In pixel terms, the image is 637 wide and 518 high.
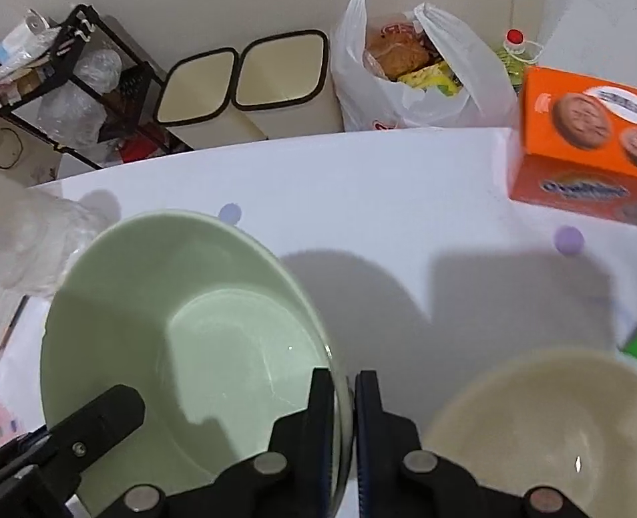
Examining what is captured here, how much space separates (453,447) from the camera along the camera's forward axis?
0.13 meters

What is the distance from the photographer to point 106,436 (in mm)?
125

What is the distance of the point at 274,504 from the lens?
68 mm

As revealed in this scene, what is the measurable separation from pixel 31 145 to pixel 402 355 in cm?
162.2

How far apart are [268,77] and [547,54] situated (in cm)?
77.5

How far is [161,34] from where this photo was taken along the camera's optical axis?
83.7cm

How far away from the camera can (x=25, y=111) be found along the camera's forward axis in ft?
2.59

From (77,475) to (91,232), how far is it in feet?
0.61

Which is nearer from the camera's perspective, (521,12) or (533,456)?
(533,456)

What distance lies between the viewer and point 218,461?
0.15 metres

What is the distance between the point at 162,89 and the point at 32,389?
2.938 ft

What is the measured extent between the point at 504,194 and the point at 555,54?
3.502ft

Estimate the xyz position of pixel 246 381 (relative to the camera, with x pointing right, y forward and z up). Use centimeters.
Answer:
(-2.8, 15.2, -4.7)

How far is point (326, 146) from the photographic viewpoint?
9.24 inches

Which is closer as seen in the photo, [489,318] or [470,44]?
[489,318]

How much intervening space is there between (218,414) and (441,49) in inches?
25.77

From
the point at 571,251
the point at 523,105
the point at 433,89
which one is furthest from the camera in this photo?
the point at 433,89

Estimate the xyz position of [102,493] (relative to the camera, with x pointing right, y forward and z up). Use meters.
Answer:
(-0.080, 0.116, -0.083)

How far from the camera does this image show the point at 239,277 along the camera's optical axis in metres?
0.15

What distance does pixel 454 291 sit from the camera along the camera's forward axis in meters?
0.19

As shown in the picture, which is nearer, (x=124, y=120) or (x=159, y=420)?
(x=159, y=420)

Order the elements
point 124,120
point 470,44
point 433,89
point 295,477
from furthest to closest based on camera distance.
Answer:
point 124,120 → point 433,89 → point 470,44 → point 295,477

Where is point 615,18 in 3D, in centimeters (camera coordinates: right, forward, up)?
(93.2, 88.5, 79.4)
